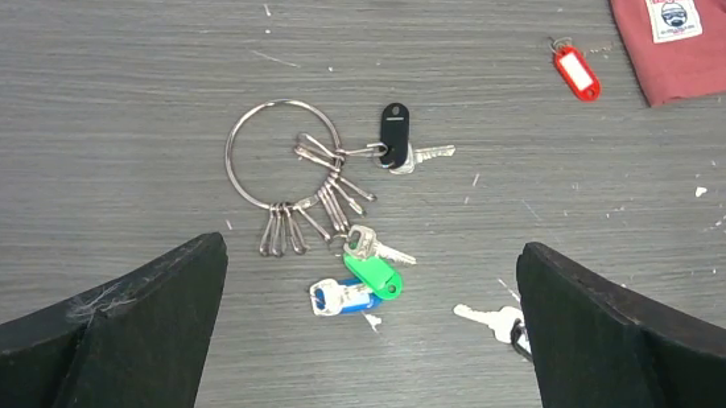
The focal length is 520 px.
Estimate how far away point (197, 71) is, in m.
0.381
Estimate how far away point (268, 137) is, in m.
0.378
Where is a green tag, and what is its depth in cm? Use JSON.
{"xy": [379, 276], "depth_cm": 36.3}
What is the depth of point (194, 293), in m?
0.124
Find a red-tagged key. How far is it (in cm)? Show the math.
Position in the image: (569, 61)
Opposite edges: (558, 45), (594, 99)
Span in pixels = √((594 − 558)² + (99 − 45)²) = 65 px
True span ≈ 5.2 cm
Depth = focal length × true span / span in pixels = 520 × 5.2 / 65 = 41.6 cm
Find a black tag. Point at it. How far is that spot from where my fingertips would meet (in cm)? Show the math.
Where the fingertips would meet: pixel (370, 248), depth ≈ 14.9 cm
Black tag: pixel (396, 115), depth ≈ 37.8 cm
Ahead = object depth − fingertip depth = 37.8 − 14.9 = 22.9 cm
Right of the fingertips ≈ 1.6 cm
Down from the fingertips ≈ -7.1 cm
Straight-line distance = √(ahead² + right² + down²) = √(22.9² + 1.6² + (-7.1)²) = 24.0 cm
